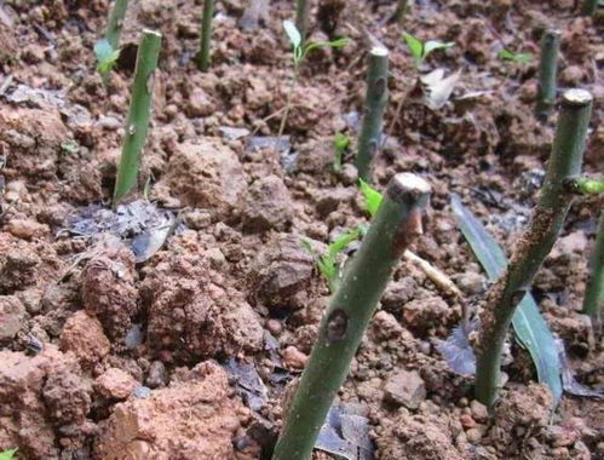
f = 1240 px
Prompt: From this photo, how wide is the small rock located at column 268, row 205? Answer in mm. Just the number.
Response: 29

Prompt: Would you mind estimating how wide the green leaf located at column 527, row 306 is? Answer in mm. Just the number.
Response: 15

